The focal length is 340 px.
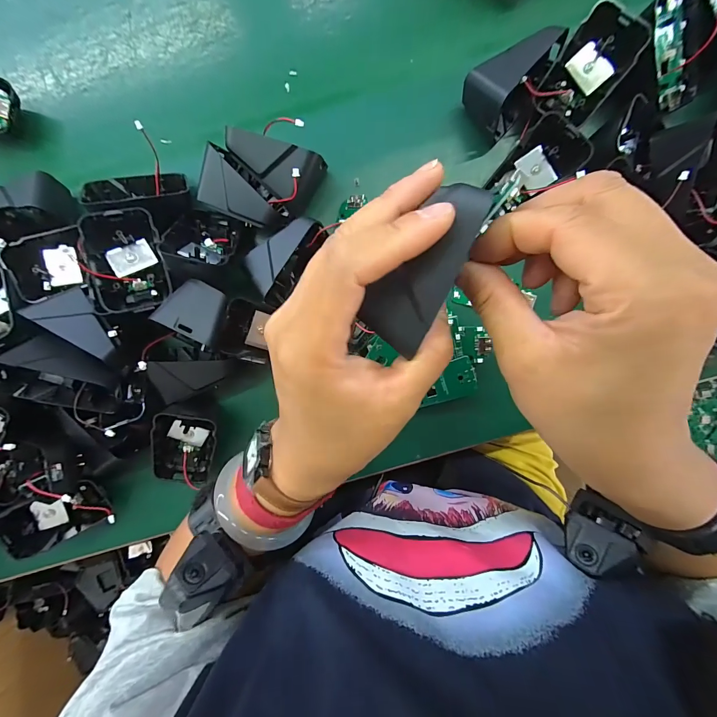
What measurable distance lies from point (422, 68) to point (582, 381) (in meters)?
0.29

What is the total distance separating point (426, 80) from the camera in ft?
0.92

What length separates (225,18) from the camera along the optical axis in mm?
279

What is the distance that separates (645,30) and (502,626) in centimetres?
37.0

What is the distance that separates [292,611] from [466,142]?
34.4 cm

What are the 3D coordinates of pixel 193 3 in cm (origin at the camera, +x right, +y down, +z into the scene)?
(-13.5, -29.1, 28.1)

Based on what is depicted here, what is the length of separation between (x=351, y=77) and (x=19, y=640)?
2.850 feet

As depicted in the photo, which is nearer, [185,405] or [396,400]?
[396,400]

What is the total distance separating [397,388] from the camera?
14.2cm

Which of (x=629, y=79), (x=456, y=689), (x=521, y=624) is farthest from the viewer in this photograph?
(x=629, y=79)

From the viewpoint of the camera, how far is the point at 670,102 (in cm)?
25.1

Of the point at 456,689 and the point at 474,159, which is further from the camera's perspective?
the point at 474,159

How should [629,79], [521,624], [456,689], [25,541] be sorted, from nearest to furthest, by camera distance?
[456,689], [521,624], [629,79], [25,541]

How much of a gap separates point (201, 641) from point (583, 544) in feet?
0.73

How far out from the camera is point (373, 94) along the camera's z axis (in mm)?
287

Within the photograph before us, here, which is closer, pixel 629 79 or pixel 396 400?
pixel 396 400

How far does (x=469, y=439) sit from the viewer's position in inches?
10.81

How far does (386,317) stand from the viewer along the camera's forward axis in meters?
0.14

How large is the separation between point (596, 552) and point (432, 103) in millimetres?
337

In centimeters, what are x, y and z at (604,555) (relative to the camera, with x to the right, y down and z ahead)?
(13.5, 10.8, 18.9)

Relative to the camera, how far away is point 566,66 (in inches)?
9.97

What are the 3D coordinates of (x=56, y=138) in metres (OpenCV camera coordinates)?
(-0.255, -0.185, 0.290)

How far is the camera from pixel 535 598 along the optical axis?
0.561ft
